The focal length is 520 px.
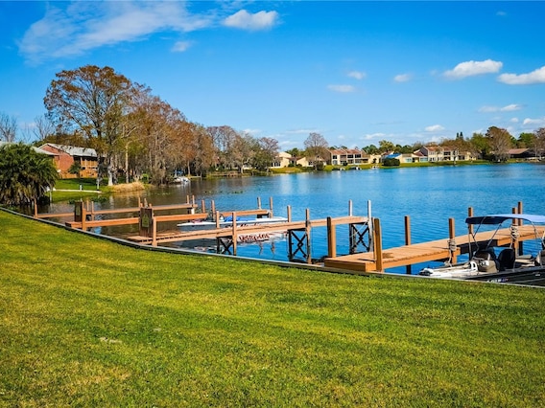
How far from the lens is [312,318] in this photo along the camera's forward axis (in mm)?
8852

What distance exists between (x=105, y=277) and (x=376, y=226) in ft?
23.7

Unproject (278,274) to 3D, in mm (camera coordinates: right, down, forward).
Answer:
(159, 1778, 13125)

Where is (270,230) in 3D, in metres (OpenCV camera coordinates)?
(-0.12, 1.36, 26.78)

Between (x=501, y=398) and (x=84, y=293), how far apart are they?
321 inches

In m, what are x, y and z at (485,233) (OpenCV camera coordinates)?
(9.10, 1.25, 21.97)

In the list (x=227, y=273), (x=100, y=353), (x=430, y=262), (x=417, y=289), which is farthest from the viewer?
(x=430, y=262)

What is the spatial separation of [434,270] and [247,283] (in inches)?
256

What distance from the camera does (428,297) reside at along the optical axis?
10.2m

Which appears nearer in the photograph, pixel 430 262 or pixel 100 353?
pixel 100 353

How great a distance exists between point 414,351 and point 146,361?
3.57m

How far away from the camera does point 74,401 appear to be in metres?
5.73

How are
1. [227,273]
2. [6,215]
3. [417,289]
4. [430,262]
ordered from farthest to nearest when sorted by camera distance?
1. [6,215]
2. [430,262]
3. [227,273]
4. [417,289]

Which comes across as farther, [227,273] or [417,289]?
[227,273]

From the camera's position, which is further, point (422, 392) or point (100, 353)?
point (100, 353)

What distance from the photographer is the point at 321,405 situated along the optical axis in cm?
554

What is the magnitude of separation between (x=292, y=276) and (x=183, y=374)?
21.8 ft

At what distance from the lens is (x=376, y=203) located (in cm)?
4820

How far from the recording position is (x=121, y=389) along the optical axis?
19.7 ft

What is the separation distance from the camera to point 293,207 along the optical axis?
158 feet

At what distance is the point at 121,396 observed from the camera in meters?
5.83

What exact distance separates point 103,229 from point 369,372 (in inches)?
1178

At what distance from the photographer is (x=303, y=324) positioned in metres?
8.49
